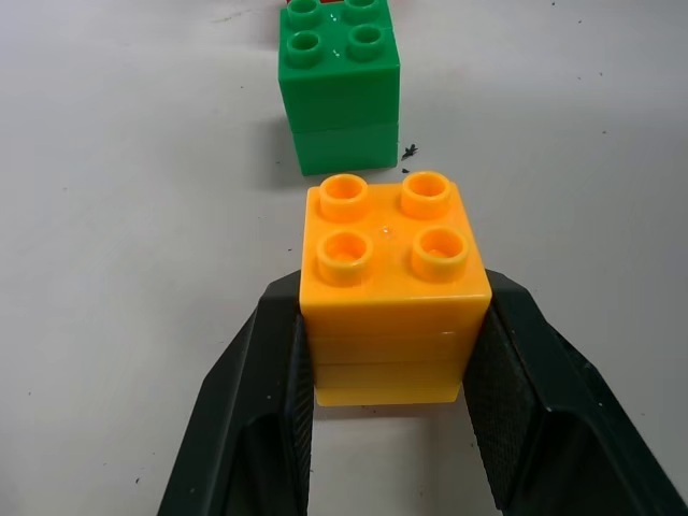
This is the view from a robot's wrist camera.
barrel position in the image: not in the image
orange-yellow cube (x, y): (x=392, y=284)
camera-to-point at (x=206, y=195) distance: 0.142 m
